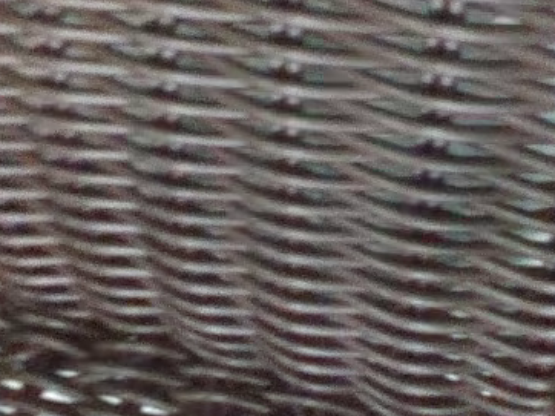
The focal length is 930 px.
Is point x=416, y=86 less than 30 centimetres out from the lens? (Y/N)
Y.

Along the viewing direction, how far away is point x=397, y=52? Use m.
Approximately 0.169 metres.

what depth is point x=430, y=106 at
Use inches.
Close to 6.7 inches.

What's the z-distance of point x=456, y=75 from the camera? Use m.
Approximately 0.167 metres.

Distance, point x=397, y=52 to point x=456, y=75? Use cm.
About 1.1 centimetres, straight-line.

